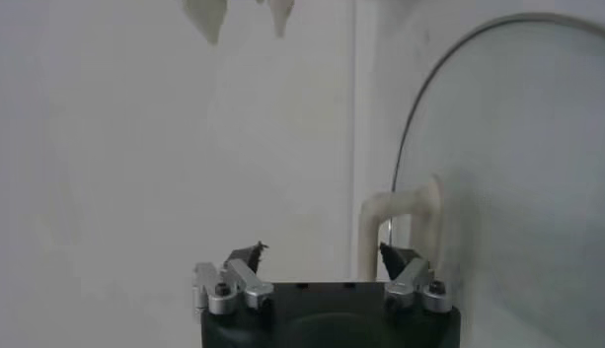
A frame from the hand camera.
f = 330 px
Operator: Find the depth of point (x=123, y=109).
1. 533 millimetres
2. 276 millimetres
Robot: 1
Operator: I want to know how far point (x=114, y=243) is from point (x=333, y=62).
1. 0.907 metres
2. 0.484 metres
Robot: 2
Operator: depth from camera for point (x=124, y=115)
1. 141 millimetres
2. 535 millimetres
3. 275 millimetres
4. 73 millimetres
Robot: 2
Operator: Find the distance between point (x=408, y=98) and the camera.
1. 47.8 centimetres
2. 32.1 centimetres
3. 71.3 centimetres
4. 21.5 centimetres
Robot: 2
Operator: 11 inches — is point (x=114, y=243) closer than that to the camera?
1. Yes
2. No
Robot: 2
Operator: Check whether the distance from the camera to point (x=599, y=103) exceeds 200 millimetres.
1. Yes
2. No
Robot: 2
